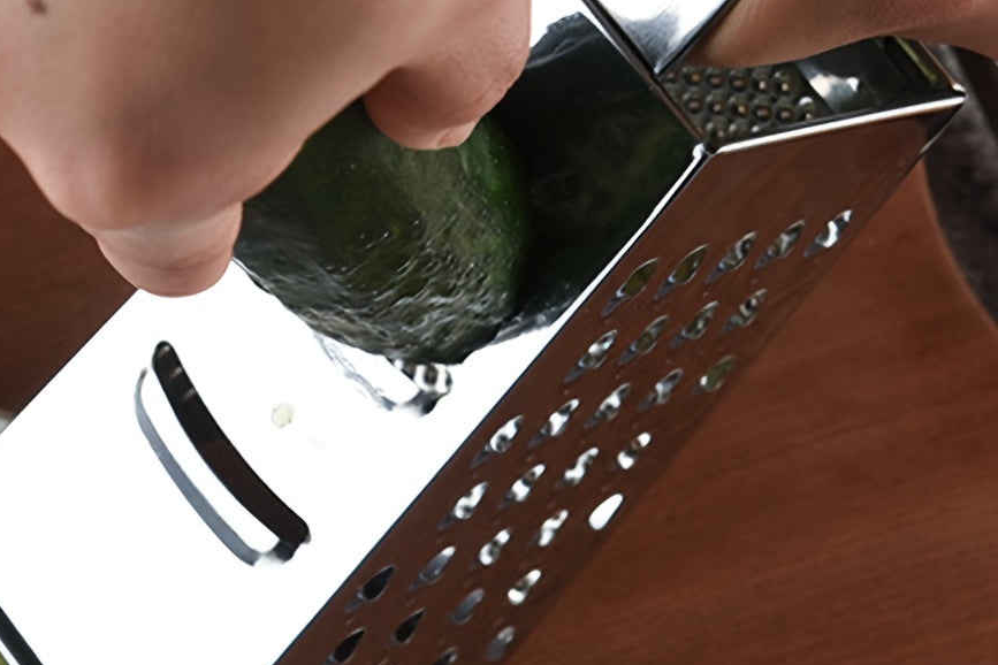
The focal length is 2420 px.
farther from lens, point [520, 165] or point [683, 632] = point [683, 632]
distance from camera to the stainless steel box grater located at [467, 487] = 15.8 inches
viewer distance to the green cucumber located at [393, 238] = 13.9 inches
